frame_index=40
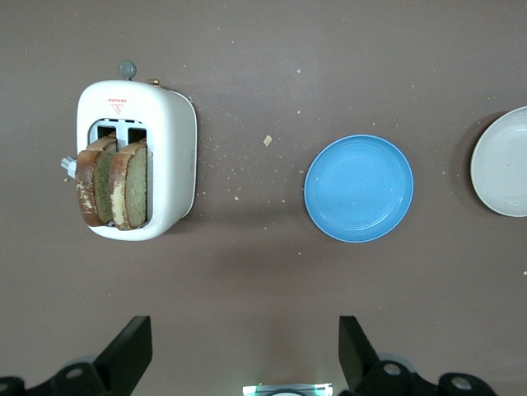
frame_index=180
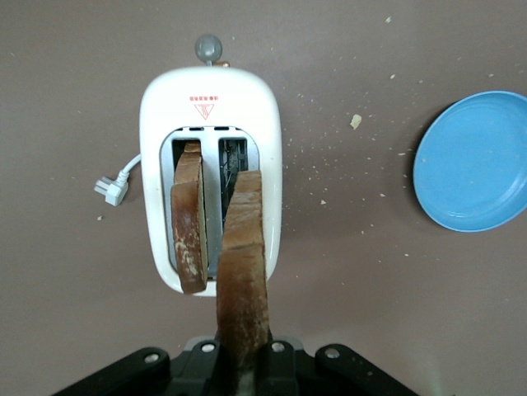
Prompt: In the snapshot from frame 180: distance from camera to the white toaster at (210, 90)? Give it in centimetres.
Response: 26.8

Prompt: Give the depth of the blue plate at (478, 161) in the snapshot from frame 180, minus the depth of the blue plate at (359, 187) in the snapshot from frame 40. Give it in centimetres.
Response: -13.5

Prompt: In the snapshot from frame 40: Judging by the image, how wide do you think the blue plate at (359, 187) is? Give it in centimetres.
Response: 20.0

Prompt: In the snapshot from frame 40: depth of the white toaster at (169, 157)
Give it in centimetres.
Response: 43.0

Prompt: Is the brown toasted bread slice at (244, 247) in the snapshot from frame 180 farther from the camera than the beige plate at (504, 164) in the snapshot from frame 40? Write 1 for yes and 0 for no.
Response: 0

